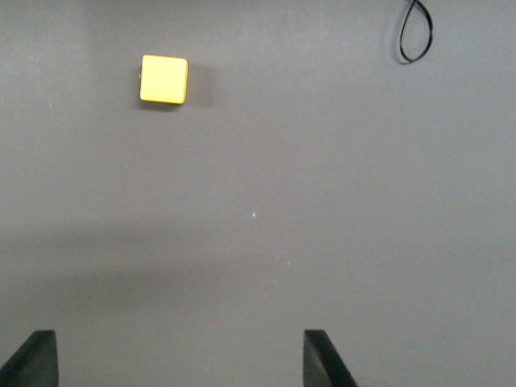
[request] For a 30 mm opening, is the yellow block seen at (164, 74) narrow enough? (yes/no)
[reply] No.
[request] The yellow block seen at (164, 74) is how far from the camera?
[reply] The camera is 486 mm from the yellow block seen at (164, 74).
